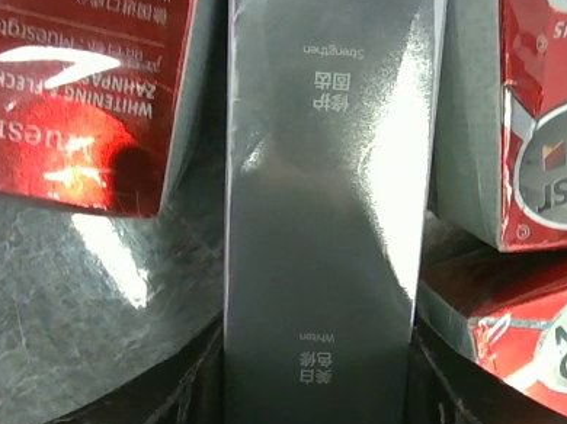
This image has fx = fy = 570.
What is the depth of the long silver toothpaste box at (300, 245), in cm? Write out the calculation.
Real size ≈ 3.6 cm
Edges: (225, 244), (420, 248)
Size in pixels = √((420 - 225)² + (248 - 244)²) = 195 px
Distance = focal length · real size / size in pixels = 570 · 3.6 / 195 = 10.5 cm
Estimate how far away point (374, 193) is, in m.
0.104
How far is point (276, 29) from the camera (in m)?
0.096
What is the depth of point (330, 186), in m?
0.103
